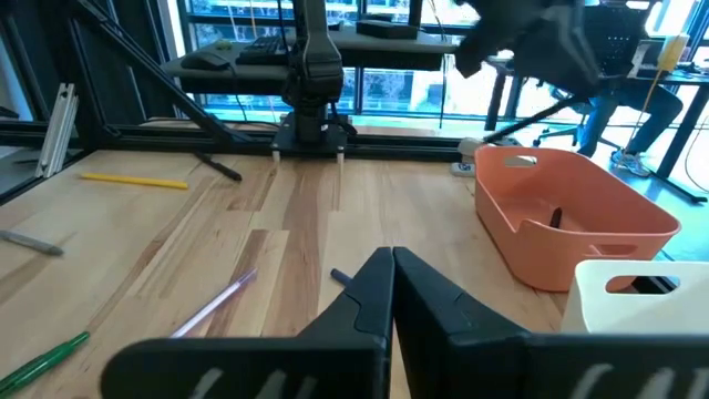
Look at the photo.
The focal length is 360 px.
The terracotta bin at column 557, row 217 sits 454 millimetres from the camera.
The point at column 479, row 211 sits 458 millimetres from the camera.
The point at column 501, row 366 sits 41 millimetres from the camera.
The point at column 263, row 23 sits 3174 millimetres from the camera.
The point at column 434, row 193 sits 519 millimetres from the camera.
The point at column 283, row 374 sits 36 millimetres from the camera.
